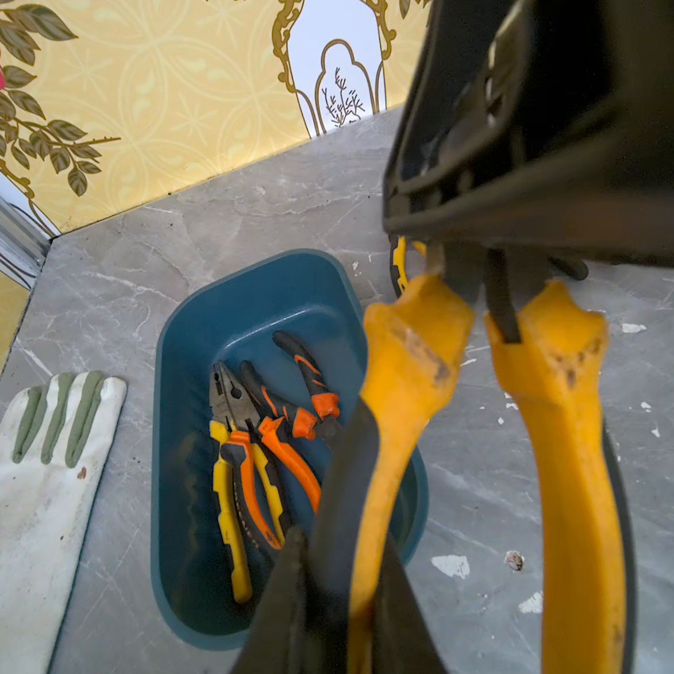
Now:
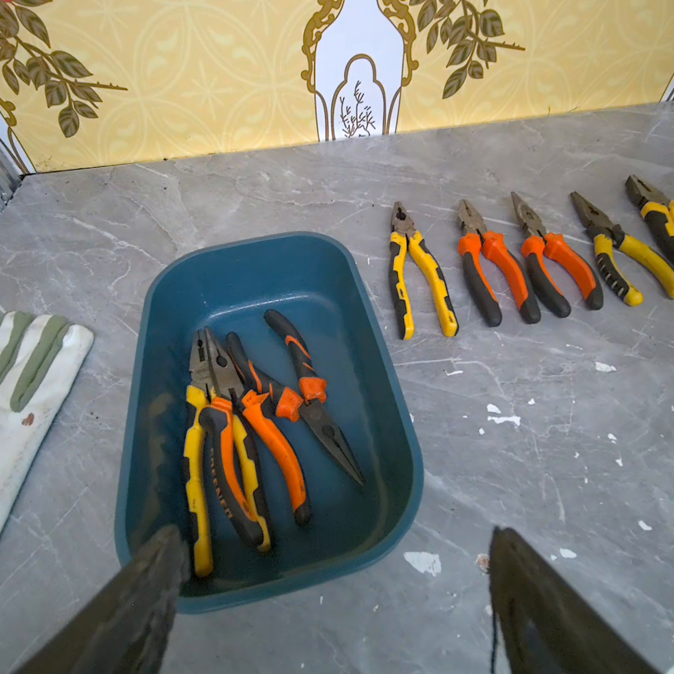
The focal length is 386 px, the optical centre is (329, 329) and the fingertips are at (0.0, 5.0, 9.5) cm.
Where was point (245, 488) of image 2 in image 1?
[272, 515]
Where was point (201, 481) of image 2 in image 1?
[232, 513]
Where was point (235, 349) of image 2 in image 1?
[249, 377]
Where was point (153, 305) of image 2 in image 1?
[164, 351]
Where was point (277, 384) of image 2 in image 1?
[291, 406]
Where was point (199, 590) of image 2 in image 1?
[238, 619]
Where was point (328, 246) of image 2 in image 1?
[318, 259]
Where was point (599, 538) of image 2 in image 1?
[637, 520]
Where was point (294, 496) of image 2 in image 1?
[318, 515]
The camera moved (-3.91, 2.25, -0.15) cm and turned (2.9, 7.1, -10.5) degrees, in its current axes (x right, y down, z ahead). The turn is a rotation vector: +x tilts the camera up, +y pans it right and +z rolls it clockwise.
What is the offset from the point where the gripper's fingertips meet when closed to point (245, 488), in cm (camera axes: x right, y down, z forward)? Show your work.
Match in image 1: (272, 515)
Lens distortion: small
With the camera's turn undone = (272, 515) rotated by (-2.9, -7.1, 10.5) degrees = (183, 527)
Shift in x = 183 - 245 = -62 px
Pixels from centre = 183 - 329 = -146 px
Depth = (focal length × move right - pixels from centre × move ahead) / shift = (386 × (-3.91) - (-146) × (-0.15)) / (-62) = (-1509.26 - 21.9) / (-62) = -1531.16 / (-62) = 24.7 cm
Right of the camera ≈ -5.4 cm
Down from the camera ≈ 9.6 cm
Offset = (right, down, depth) - fingertips = (-5.4, 9.6, 24.7) - (0.0, 5.0, 9.5) = (-5.4, 4.6, 15.2) cm
Between the fingers? no
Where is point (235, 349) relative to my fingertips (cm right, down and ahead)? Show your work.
Match in image 1: (249, 377)
Lens distortion: small
With the camera's turn undone = (249, 377) rotated by (-2.9, -7.1, 10.5) degrees = (187, 378)
Shift in x = 187 - 235 = -48 px
Pixels from centre = 187 - 329 = -142 px
Depth = (focal length × move right - pixels from centre × move ahead) / shift = (386 × (-3.91) - (-142) × (-0.15)) / (-48) = (-1509.26 - 21.3) / (-48) = -1530.56 / (-48) = 31.9 cm
Right of the camera ≈ -7.8 cm
Down from the camera ≈ 1.5 cm
Offset = (right, down, depth) - fingertips = (-7.8, 1.5, 31.9) - (0.0, 5.0, 9.5) = (-7.8, -3.5, 22.4) cm
Between the fingers? no
